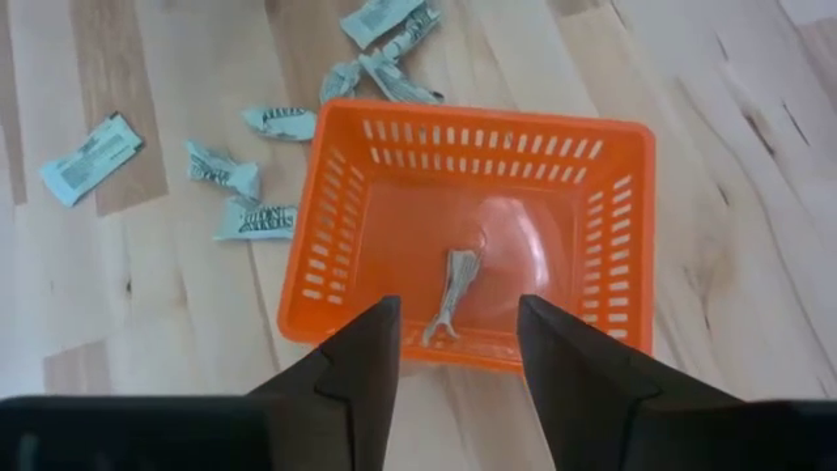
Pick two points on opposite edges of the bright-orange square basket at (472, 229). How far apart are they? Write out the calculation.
Physical size ~ 15.3 cm
Edge pixels: (297, 224), (652, 253)
Size in the image = sqrt((652 - 297)**2 + (253 - 224)**2) = 356 px
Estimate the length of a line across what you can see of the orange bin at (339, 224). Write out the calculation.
Physical size ~ 15.4 cm
Edge pixels: (295, 224), (654, 253)
Size in the image = sqrt((654 - 295)**2 + (253 - 224)**2) = 360 px
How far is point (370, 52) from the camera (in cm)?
27.3
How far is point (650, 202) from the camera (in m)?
0.180
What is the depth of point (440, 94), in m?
0.256
